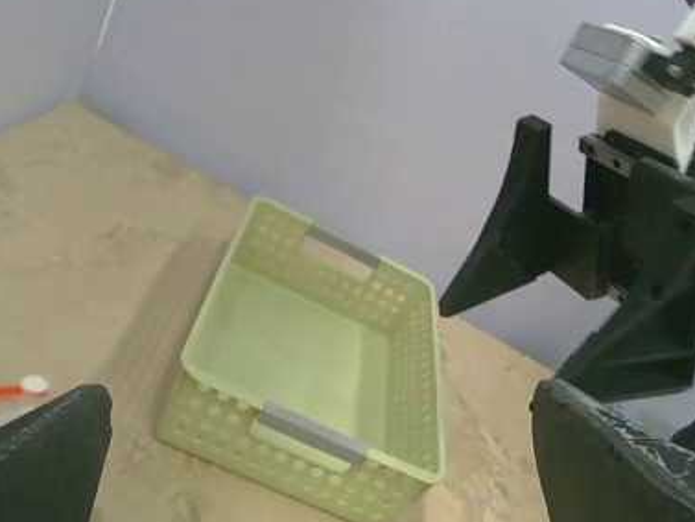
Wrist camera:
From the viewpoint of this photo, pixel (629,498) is 9.7 centimetres away.
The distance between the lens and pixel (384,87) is 85.6 centimetres.
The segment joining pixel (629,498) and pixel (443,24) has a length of 78.2 centimetres.
